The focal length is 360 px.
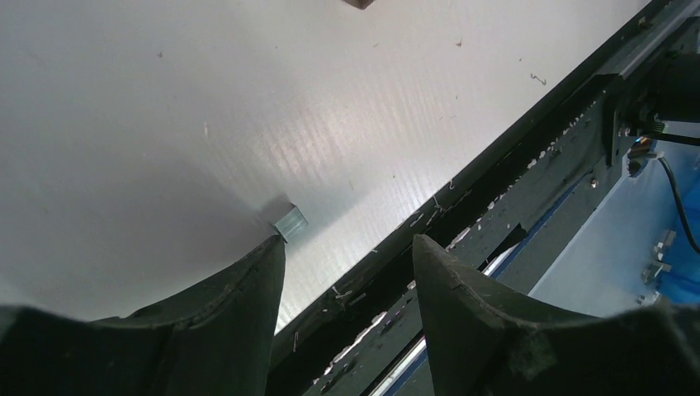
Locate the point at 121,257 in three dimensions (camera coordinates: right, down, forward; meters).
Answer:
(-0.077, 0.019, 0.118)

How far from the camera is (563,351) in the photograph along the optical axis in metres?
0.048

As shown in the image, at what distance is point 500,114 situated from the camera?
0.735 ft

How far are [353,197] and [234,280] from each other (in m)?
0.086

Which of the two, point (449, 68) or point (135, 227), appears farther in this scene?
point (449, 68)

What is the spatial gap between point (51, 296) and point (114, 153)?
49 mm

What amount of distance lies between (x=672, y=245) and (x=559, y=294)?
421 millimetres

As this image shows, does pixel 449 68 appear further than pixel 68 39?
Yes

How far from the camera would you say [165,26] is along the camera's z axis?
0.108m

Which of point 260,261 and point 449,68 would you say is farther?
point 449,68

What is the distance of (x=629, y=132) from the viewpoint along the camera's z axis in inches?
12.92

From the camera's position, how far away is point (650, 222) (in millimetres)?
521

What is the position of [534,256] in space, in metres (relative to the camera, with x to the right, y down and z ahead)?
(0.153, 0.046, 0.298)

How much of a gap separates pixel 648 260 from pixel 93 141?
0.746 m

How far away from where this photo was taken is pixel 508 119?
23.0 centimetres

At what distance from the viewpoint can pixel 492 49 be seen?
0.666ft

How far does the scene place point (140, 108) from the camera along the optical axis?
4.34 inches
